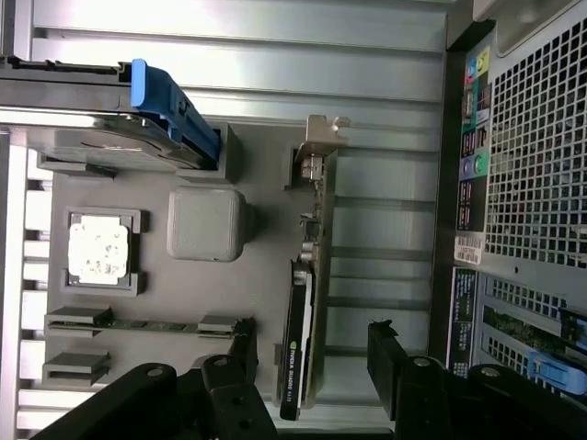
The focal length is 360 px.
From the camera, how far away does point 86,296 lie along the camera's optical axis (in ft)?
0.908

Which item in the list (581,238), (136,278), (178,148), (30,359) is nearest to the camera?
(581,238)

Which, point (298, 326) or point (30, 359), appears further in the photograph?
point (30, 359)

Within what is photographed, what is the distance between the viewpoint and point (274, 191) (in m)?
0.282

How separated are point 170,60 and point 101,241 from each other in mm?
150

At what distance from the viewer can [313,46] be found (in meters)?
0.286

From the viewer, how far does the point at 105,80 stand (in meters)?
0.131

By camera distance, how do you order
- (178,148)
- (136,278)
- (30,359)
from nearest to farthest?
(178,148), (136,278), (30,359)

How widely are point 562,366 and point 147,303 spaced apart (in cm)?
26.2

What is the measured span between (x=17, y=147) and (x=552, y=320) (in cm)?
37.6

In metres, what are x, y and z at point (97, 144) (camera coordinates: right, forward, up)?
(-0.093, 0.171, 0.036)

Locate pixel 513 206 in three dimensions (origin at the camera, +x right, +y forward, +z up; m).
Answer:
(0.126, 0.206, 0.008)

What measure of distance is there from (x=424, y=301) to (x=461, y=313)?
0.091 feet

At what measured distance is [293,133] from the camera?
281 mm

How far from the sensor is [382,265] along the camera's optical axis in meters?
0.288

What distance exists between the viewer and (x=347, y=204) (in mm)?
288

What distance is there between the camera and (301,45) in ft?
0.938

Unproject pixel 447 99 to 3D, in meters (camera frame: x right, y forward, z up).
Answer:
(0.115, 0.269, 0.090)

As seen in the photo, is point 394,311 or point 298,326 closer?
point 298,326

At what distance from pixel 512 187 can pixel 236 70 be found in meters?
0.212

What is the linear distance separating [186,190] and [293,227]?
14.9 cm

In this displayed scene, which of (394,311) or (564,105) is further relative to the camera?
(394,311)

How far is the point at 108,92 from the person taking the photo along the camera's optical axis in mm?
131
